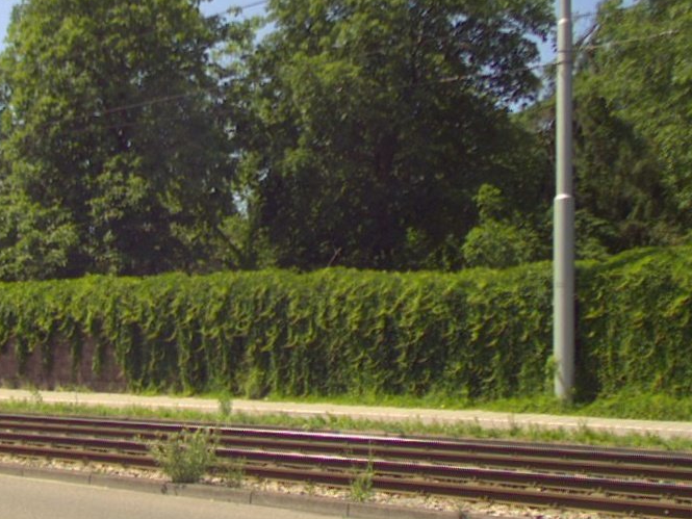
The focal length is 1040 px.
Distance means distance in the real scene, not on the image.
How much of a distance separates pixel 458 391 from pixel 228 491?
488 inches

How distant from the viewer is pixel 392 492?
10.9 meters

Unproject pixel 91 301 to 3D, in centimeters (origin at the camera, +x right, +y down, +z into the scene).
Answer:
(-655, 102, 2638)

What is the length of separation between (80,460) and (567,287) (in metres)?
11.0

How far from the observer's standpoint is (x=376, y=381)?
74.2 feet

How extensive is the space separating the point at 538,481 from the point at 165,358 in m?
14.8

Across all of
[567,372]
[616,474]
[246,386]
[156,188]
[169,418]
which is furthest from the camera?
[156,188]

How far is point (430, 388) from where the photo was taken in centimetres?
2225

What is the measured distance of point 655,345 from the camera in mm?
20374

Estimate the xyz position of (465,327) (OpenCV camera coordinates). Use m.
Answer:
(2.27, 1.33, 21.93)

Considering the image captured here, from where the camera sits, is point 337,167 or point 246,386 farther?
point 337,167

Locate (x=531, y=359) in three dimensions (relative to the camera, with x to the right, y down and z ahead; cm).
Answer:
(342, 189, 2139)

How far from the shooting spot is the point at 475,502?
412 inches

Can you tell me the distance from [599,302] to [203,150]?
48.8 feet

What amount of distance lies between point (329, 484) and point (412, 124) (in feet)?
66.3

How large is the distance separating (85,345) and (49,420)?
306 inches

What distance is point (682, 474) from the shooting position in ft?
42.2

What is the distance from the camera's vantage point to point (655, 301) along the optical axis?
20.5m

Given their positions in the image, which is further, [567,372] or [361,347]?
[361,347]

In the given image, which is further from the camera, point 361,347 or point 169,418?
point 361,347

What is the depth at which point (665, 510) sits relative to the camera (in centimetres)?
992

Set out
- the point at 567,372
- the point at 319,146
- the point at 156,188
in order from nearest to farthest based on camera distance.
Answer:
the point at 567,372, the point at 156,188, the point at 319,146

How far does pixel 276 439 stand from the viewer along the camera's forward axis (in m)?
16.8
